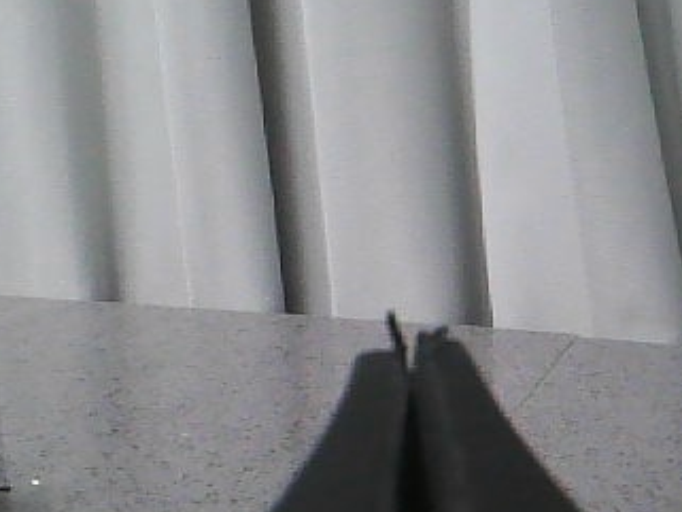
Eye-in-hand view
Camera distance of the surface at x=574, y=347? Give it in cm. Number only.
62.4

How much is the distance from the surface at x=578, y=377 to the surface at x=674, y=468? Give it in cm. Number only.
12.0

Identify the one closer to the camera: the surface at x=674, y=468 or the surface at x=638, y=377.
surface at x=674, y=468

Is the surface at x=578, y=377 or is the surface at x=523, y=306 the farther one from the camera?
surface at x=523, y=306

